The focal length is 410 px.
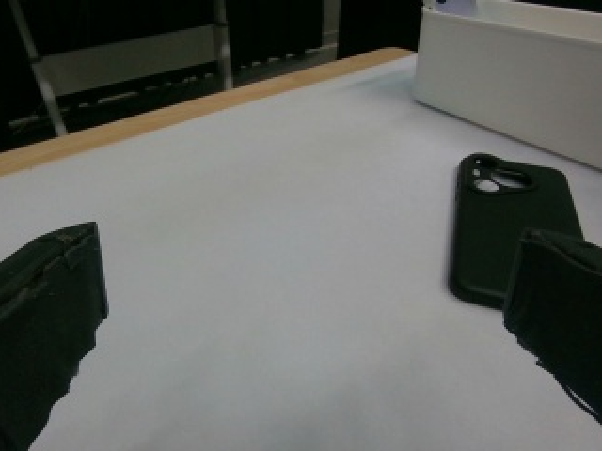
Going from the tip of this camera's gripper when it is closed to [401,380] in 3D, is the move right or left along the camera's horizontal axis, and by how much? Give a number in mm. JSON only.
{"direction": "right", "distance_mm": 48}

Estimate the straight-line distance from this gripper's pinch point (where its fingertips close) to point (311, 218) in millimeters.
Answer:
187

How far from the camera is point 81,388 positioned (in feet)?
0.622

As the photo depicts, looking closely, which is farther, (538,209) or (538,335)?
(538,209)

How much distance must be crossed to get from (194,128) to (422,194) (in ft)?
0.770

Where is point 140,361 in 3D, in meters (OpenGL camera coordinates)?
(-0.082, -0.070, -0.202)

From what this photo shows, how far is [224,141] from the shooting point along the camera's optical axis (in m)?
0.391

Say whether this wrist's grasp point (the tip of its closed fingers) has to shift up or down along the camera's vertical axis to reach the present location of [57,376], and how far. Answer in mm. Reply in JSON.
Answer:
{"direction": "down", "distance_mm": 20}

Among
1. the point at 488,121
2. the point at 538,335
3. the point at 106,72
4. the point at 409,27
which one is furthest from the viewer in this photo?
the point at 106,72

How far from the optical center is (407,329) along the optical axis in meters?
0.225

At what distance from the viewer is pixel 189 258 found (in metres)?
0.263

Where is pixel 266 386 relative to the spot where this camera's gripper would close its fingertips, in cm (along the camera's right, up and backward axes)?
(-1.7, -7.0, -8.1)

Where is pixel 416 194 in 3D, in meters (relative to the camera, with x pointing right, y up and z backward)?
(0.089, 0.024, -0.327)

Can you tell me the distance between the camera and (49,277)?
0.069 m

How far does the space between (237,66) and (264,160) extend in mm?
2217

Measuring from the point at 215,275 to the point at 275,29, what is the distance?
7.981 feet

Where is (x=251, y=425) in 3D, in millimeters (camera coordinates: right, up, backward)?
(-22, -89, -180)

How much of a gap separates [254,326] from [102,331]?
84 millimetres

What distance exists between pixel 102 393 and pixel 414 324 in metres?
0.164

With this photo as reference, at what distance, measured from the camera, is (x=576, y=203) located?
321mm

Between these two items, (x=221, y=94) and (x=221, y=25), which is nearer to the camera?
(x=221, y=94)

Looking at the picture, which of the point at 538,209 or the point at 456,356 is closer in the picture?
the point at 456,356

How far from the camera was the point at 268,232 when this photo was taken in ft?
0.939

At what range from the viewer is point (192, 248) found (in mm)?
271

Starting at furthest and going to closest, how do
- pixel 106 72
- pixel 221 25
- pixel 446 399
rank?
pixel 221 25, pixel 106 72, pixel 446 399

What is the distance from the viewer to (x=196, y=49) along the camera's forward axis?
172.9cm

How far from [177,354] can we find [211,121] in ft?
0.940
